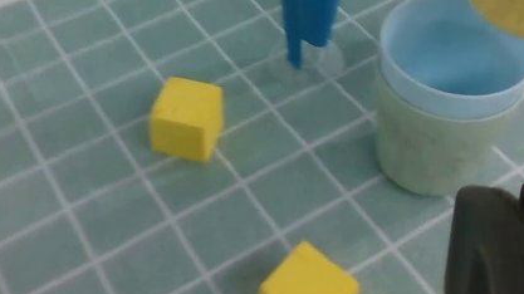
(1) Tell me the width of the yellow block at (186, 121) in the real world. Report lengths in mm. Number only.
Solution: 46
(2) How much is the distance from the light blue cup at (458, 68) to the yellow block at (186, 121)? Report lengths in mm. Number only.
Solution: 160
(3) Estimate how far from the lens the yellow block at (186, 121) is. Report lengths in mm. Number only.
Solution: 465
